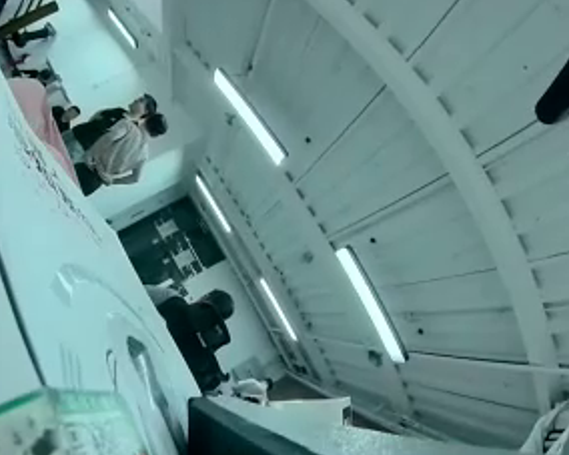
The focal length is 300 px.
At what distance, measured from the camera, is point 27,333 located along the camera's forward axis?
4.8 centimetres

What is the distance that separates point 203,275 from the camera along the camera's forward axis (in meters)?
4.420

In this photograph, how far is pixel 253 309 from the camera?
4.722 metres

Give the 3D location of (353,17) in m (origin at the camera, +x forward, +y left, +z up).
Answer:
(1.929, -0.542, 1.368)

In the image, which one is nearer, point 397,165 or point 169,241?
point 397,165

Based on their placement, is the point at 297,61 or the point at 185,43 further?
the point at 185,43

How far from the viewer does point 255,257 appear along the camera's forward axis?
15.458ft

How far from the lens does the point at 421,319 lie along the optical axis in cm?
306.8

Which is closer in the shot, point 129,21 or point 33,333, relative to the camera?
point 33,333

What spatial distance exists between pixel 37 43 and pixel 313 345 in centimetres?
673.1

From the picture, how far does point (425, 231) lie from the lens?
2682 millimetres

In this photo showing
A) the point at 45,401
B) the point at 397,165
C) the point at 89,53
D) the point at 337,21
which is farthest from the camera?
the point at 89,53

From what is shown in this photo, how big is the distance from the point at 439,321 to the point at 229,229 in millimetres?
2956

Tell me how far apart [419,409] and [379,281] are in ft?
5.638

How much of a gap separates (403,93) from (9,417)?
2.245 metres

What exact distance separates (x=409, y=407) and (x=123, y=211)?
15.196 feet

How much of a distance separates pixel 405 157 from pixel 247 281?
3.036 metres

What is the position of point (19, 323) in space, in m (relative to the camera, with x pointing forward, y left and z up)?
(0.048, 0.058, -0.022)

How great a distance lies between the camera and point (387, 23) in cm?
186.4

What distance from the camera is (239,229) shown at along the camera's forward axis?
4644 mm

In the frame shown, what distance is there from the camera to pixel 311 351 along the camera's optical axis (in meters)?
4.895

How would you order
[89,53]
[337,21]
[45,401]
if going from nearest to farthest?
[45,401] → [337,21] → [89,53]

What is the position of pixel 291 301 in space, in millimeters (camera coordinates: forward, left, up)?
(4918, -142, -1172)
